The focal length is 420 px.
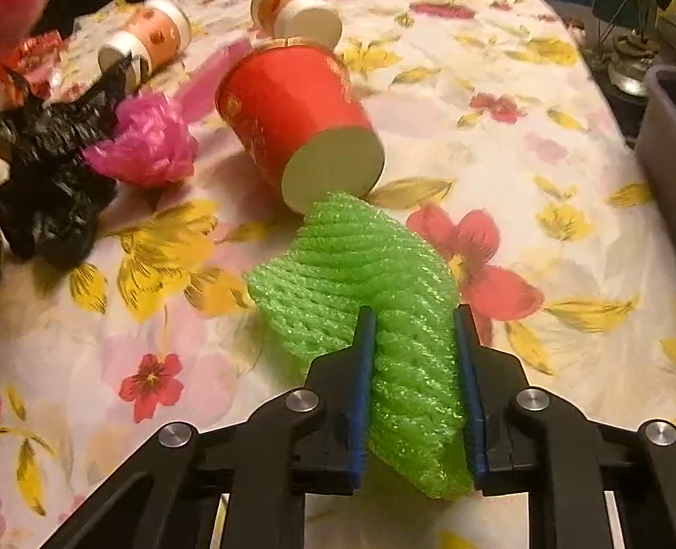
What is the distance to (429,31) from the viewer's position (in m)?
0.338

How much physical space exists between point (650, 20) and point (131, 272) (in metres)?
2.849

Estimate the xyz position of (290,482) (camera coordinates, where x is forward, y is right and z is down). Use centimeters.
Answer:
(6.4, -0.9, 3.4)

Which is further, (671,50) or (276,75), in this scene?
(671,50)

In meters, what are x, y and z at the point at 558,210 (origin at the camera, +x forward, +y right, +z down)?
(0.177, 0.103, -0.028)

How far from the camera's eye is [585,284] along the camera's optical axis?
15.0 centimetres

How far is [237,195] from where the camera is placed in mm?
210

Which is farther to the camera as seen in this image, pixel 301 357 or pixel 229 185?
pixel 229 185

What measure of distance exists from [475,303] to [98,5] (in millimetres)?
1758

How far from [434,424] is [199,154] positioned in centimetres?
20.8

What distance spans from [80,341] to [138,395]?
1.75 inches

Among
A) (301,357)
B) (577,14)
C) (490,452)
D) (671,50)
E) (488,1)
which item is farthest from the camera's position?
(671,50)

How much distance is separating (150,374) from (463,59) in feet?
0.999

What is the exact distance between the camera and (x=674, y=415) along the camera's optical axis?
0.107 metres

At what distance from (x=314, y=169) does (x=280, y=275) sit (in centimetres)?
5.2

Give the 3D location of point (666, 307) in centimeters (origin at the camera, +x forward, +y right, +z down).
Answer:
(13.3, 13.0, 1.8)

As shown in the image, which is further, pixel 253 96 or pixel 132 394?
pixel 253 96

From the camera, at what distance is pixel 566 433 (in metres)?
0.063

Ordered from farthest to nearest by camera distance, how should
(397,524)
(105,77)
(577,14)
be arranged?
(577,14)
(105,77)
(397,524)

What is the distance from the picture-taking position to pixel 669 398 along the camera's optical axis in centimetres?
11.1

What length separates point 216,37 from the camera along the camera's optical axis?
37.9cm

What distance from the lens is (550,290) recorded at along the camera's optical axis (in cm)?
15.2

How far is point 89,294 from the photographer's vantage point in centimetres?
17.9
